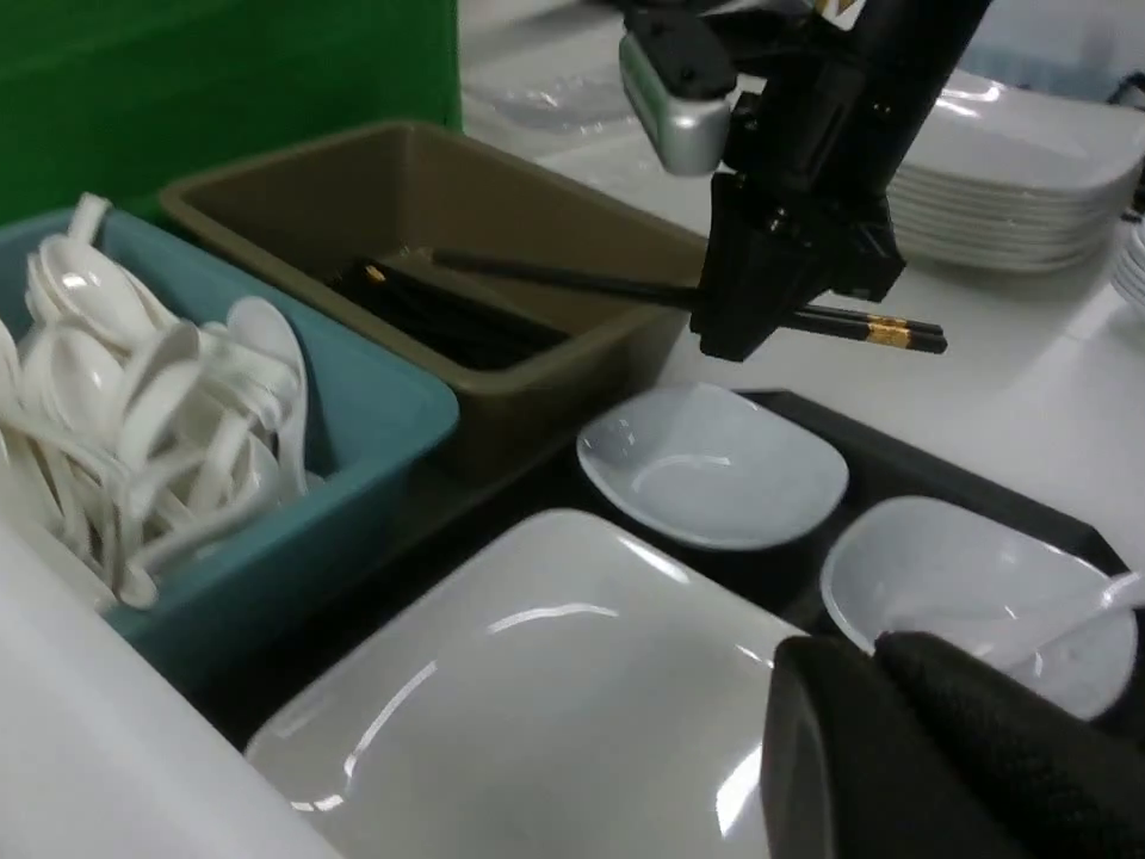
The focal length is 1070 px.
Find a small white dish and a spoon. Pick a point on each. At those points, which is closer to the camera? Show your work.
Small white dish: pixel (720, 475), depth ≈ 59.8 cm
Spoon: pixel (1002, 640), depth ≈ 49.8 cm
Depths: 49.8 < 59.8
Closer: spoon
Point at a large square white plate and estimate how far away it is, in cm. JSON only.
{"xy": [530, 729], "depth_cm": 45.8}
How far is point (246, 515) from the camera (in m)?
0.467
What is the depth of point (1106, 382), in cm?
72.3
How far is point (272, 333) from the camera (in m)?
0.551
